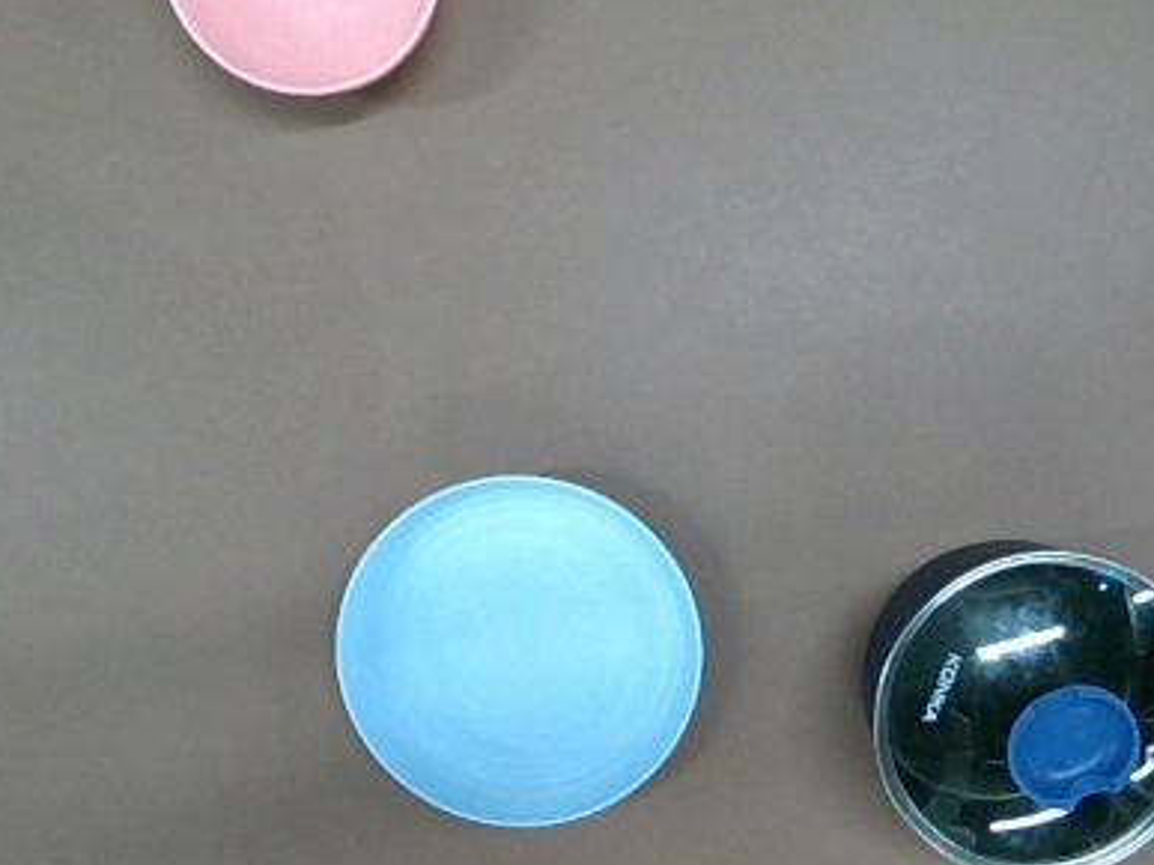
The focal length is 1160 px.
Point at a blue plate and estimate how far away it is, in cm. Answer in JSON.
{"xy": [517, 624], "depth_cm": 65.2}
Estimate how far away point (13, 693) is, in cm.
65.8
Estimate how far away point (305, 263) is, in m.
0.627
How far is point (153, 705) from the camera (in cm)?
66.1
